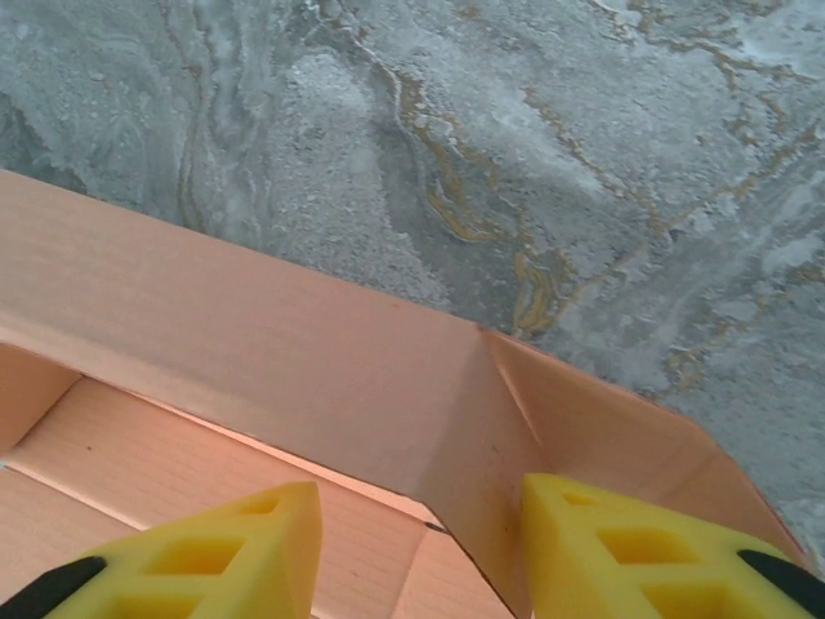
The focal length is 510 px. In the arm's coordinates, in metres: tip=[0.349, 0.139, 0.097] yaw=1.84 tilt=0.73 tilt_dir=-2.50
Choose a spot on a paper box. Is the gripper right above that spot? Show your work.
Paper box: at (187, 373)
Where the gripper would land: (495, 467)
Offset right in the picture ≈ -0.030 m
Offset up in the picture ≈ 0.023 m
Picture right, in the arm's axes = (cos(yaw), sin(yaw)) = (cos(1.84), sin(1.84)) = (-0.266, 0.964)
Picture up, in the arm's axes = (-sin(yaw), cos(yaw)) = (-0.964, -0.266)
Move = offset right × picture right + offset up × picture up = -0.030 × (-0.266, 0.964) + 0.023 × (-0.964, -0.266) = (-0.014, -0.035) m
Target = tip + move = (0.349, 0.139) + (-0.014, -0.035) = (0.335, 0.104) m
Distance to move = √((-0.014)² + (-0.035)²) = 0.038 m
Lined up (within 0.02 m)? 0.038 ≥ 0.02, so no
